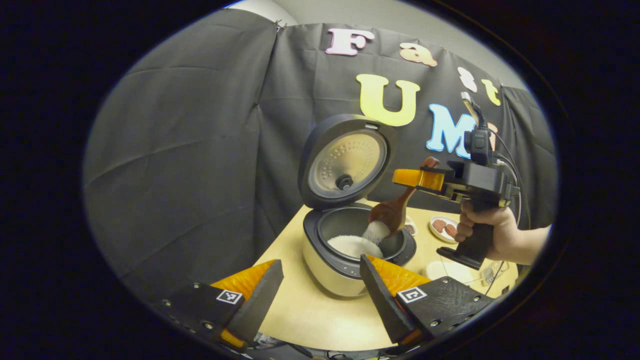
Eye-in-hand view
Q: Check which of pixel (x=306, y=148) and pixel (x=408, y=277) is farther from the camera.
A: Pixel (x=306, y=148)
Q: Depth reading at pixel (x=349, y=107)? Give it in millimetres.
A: 724 millimeters
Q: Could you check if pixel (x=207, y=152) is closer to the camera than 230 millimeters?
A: No
